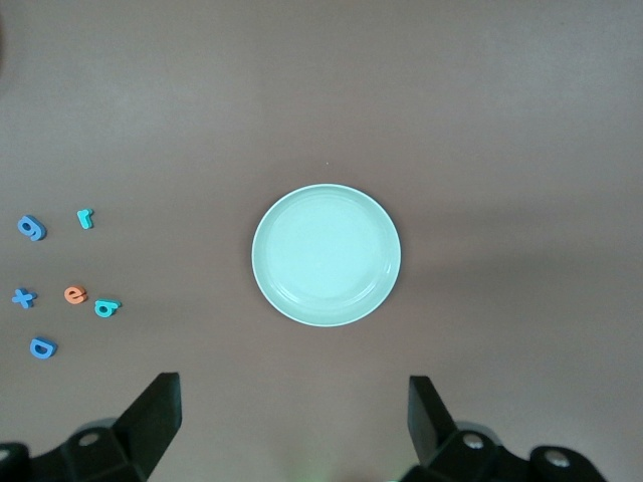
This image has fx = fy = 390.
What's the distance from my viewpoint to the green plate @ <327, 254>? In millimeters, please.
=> 538
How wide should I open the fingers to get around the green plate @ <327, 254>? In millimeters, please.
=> 202
